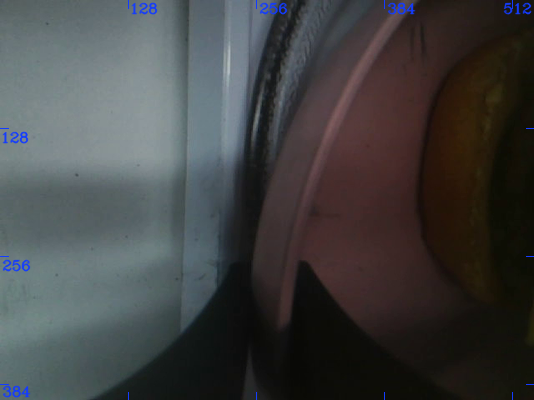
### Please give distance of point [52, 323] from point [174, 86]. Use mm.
101 millimetres

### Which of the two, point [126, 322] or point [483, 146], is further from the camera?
point [126, 322]

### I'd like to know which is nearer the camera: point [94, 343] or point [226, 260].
point [226, 260]

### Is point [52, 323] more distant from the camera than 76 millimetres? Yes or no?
yes

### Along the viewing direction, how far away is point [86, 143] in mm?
154 millimetres

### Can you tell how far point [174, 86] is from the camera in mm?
169 millimetres

